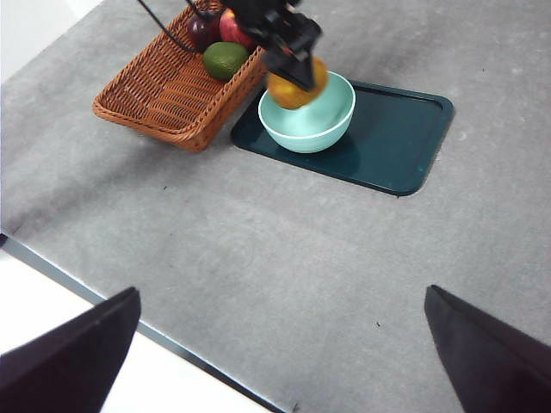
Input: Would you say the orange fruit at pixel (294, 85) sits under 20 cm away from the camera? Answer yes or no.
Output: No.
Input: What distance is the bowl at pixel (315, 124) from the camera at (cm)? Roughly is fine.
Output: 52 cm.
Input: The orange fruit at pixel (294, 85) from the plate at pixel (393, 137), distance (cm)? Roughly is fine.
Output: 15 cm.
